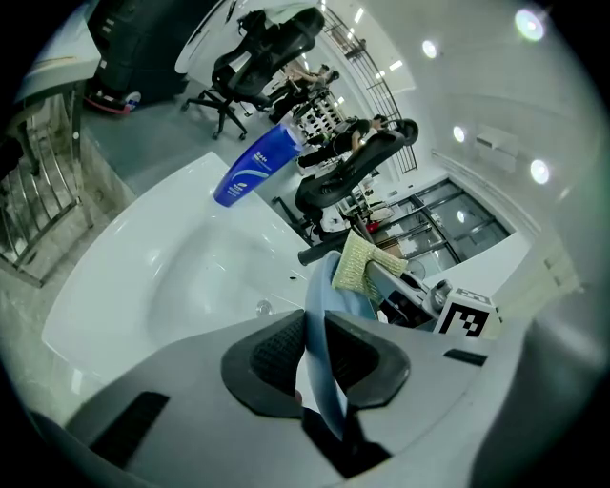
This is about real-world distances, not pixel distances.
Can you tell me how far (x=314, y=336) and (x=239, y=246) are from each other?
237 millimetres

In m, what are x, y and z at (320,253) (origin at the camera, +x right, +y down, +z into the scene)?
(0.032, 0.029, 0.381)

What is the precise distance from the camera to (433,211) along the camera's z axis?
397.5cm

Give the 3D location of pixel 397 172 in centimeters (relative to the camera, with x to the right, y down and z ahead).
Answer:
(364.7, -288.1, 498.7)

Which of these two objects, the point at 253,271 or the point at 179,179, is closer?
the point at 179,179

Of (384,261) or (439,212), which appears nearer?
(384,261)

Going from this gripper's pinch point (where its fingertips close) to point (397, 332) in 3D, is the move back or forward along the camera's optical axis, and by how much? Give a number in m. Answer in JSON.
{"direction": "back", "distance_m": 0.043}

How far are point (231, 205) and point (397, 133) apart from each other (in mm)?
785

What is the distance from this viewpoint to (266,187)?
127.8 cm

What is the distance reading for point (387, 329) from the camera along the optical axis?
0.234 feet

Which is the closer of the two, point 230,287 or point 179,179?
point 179,179

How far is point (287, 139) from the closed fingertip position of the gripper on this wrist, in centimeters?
20.2

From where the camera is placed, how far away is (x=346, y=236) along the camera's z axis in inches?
13.60

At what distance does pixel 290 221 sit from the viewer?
1223 mm

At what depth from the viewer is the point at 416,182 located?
15.366 feet

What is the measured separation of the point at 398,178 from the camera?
16.962 feet

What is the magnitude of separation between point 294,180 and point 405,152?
17.830ft

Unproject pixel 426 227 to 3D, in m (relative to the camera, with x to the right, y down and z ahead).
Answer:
(3.824, -0.489, 3.893)

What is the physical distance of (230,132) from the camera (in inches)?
41.78

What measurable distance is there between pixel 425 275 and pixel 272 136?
4492mm

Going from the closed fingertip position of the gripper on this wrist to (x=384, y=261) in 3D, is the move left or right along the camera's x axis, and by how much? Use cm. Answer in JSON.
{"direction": "right", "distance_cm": 11.5}

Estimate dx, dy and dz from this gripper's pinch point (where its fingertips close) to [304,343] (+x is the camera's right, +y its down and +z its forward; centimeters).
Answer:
(-1.1, 2.8, -0.8)

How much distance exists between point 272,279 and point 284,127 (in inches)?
11.99

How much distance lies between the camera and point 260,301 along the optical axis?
11.75 inches

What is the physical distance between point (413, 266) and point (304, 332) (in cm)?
454.7

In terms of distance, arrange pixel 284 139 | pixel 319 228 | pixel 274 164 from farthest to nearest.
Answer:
pixel 319 228, pixel 274 164, pixel 284 139

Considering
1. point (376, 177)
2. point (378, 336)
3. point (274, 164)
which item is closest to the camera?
point (378, 336)
